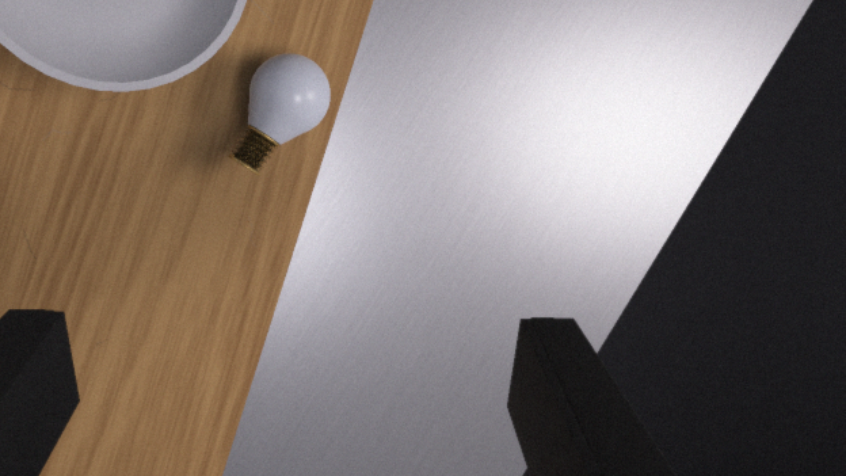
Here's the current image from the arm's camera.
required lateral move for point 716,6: right
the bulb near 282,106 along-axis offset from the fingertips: 12.0 cm
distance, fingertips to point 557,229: 21.3 cm
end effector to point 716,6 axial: 22.6 cm
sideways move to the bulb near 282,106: 1.2 cm to the left
